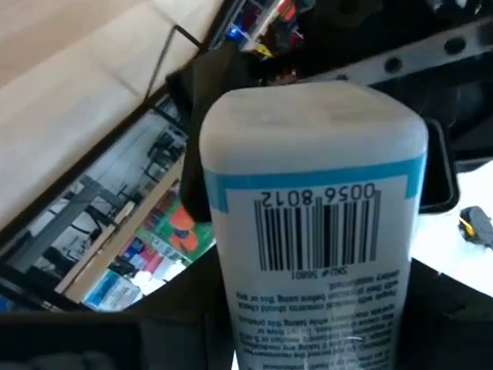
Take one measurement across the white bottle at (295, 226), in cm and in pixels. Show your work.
Actual span ≈ 3.7 cm
Opposite edges: (214, 226), (413, 226)
Span in pixels = 413 - 214 = 199 px
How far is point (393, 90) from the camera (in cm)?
13.8
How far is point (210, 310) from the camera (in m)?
0.063
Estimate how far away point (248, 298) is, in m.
0.065
